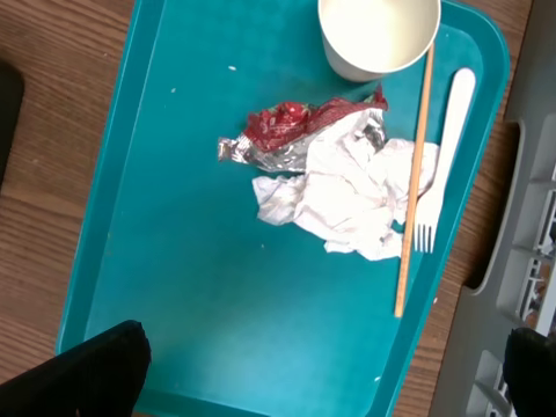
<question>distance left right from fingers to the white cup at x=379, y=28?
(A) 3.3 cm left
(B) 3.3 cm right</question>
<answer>B</answer>
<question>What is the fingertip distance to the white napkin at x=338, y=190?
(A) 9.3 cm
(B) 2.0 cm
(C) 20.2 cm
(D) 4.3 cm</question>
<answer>C</answer>
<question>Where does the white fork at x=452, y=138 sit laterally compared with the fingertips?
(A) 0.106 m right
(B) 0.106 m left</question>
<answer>A</answer>
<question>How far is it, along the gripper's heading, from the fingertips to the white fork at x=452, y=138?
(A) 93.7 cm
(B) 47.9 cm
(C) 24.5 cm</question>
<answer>C</answer>
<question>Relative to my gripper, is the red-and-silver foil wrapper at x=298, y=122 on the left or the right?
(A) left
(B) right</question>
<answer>A</answer>
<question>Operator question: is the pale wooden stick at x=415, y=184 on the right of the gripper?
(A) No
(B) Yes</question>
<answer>B</answer>
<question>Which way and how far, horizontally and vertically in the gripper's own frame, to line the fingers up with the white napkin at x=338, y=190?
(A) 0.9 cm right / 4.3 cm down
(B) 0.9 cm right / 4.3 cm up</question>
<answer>A</answer>
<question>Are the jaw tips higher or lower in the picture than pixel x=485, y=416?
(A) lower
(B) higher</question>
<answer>B</answer>
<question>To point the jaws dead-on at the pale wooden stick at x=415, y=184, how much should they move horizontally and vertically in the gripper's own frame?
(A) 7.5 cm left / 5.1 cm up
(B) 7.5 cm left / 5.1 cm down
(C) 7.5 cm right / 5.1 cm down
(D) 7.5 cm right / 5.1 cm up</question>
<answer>C</answer>
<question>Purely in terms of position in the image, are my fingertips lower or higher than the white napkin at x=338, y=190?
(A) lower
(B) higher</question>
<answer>A</answer>
